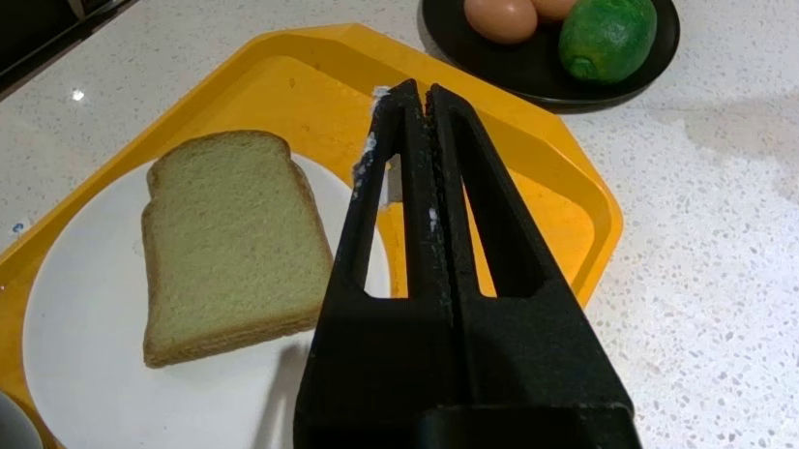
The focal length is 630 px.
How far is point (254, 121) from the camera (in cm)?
46.3
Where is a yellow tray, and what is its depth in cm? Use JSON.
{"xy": [288, 88], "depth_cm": 48.4}
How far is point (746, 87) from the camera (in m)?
0.483
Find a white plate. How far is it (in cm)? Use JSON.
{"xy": [202, 410], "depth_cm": 33.1}
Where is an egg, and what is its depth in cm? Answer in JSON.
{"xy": [499, 9], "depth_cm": 48.2}
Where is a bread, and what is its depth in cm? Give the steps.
Pixel: (236, 251)
Edge pixels: (145, 261), (320, 217)
Span in pixels = √((320 - 145)² + (261 - 217)²) = 180 px
Physical span ≈ 10.4 cm
Depth = focal length · physical span / span in pixels = 630 · 10.4 / 180 = 36.4 cm
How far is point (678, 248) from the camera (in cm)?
40.2
